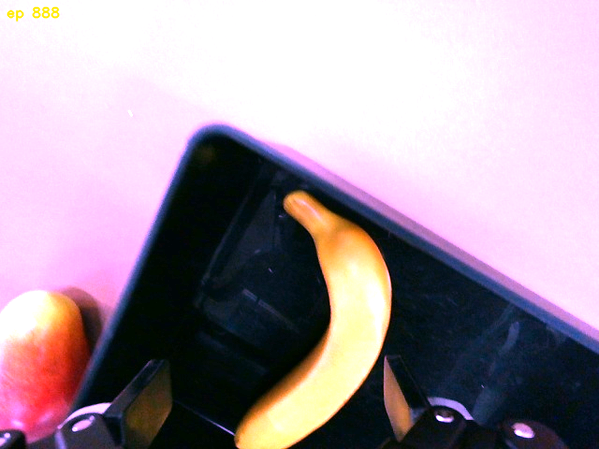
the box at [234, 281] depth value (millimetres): 255
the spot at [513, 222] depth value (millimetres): 219
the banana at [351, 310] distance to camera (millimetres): 209
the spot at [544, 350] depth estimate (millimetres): 238
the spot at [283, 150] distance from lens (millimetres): 225
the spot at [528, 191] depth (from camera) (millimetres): 214
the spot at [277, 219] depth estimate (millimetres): 239
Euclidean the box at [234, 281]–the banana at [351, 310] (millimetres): 90
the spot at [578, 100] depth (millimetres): 198
